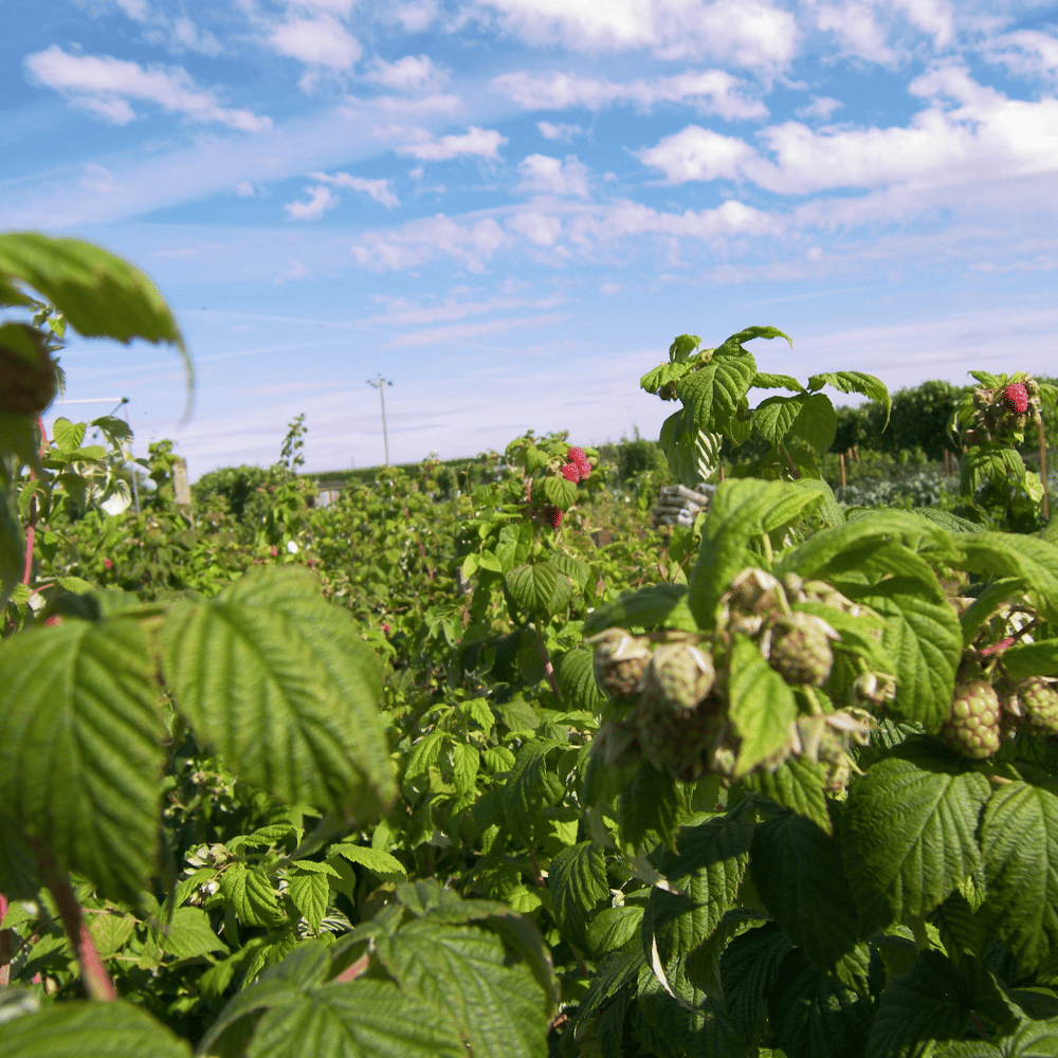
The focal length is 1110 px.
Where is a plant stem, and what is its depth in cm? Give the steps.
Pixel: (75, 927)
Edges: (38, 844), (106, 999)
Size in the image = sqrt((106 - 38)^2 + (999 - 844)^2) = 169 px
True size ≈ 3.3 cm
Depth = focal length * true size / size in the image = 1110 * 3.3 / 169 = 21.7 cm
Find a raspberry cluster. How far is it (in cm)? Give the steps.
Pixel: (699, 678)
Edges: (615, 704), (890, 678)
Size in the image = sqrt((890 - 615)^2 + (704 - 678)^2) = 276 px
True size ≈ 5.9 cm
Depth = focal length * true size / size in the image = 1110 * 5.9 / 276 = 23.7 cm
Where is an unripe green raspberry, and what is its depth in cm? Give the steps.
Pixel: (973, 721)
Edges: (970, 758), (977, 679)
Size in the image = sqrt((977 - 970)^2 + (758 - 679)^2) = 79 px
True size ≈ 1.9 cm
Depth = focal length * true size / size in the image = 1110 * 1.9 / 79 = 26.7 cm
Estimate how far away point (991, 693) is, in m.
0.274
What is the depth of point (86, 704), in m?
0.195
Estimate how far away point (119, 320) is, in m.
0.192
